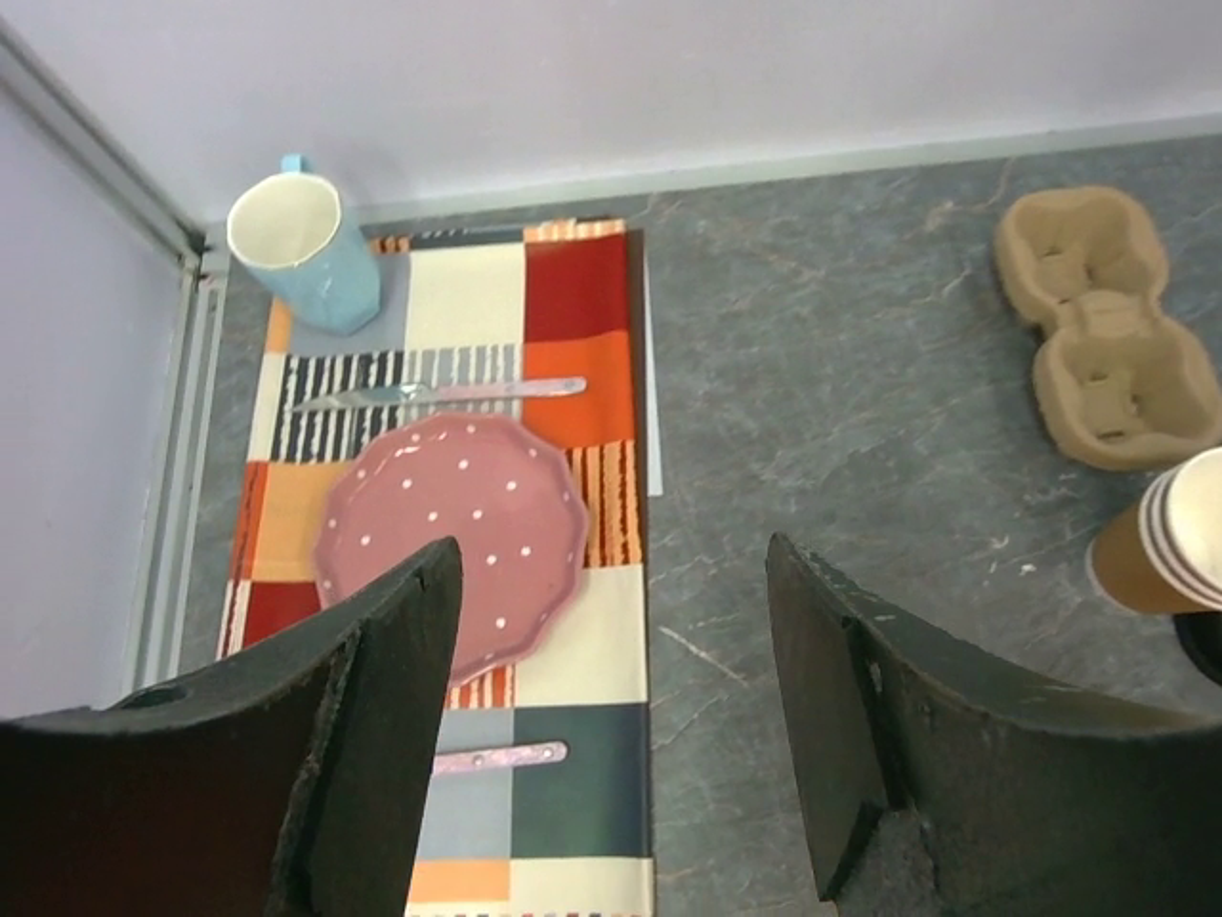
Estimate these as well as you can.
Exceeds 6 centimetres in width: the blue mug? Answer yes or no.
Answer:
Yes.
